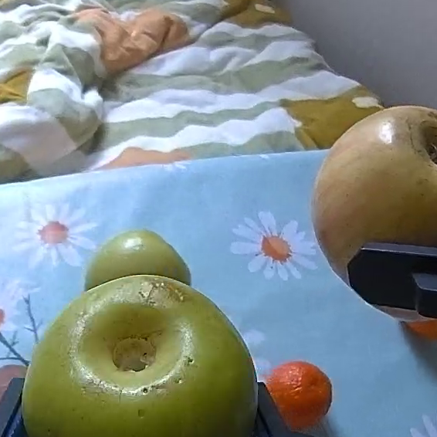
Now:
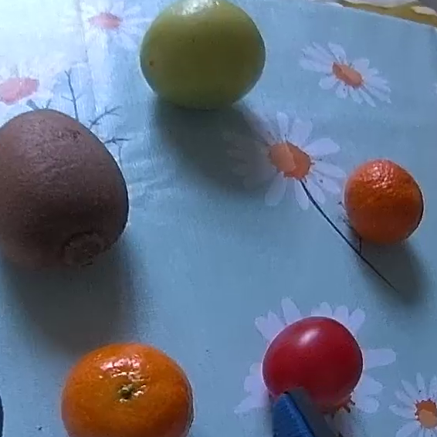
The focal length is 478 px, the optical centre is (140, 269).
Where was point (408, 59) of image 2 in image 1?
hidden
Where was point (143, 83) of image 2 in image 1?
hidden
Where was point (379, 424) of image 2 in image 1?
out of view
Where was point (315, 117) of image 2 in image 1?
[243, 309]
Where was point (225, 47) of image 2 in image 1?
hidden
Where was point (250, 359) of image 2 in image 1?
out of view
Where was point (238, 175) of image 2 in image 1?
hidden
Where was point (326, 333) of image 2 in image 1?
out of view
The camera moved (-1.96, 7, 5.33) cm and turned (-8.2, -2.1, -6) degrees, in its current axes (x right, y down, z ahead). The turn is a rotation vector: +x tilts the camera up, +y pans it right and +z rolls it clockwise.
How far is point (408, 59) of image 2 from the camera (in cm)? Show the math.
Match in image 1: hidden, so can't triangulate
Depth by eye ~ 28.1 cm
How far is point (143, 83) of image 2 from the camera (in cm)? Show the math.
Match in image 1: hidden, so can't triangulate
Depth by eye ~ 22.4 cm
